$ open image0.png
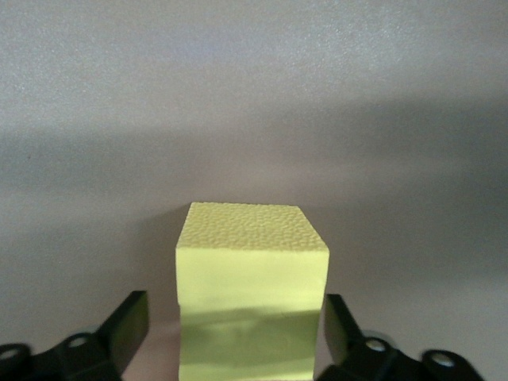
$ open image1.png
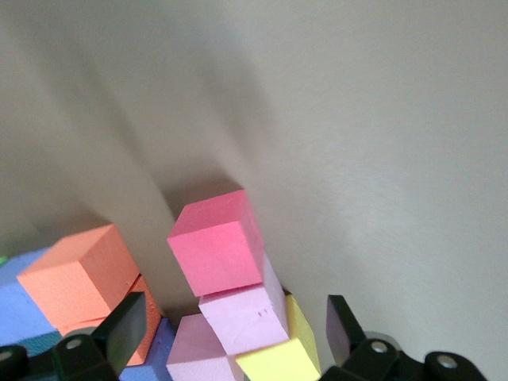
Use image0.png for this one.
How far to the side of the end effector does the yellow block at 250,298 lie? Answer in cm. right 0.8 cm
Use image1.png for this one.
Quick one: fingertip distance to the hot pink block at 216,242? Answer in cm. 6.9 cm
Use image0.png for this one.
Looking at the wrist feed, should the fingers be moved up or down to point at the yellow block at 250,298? up
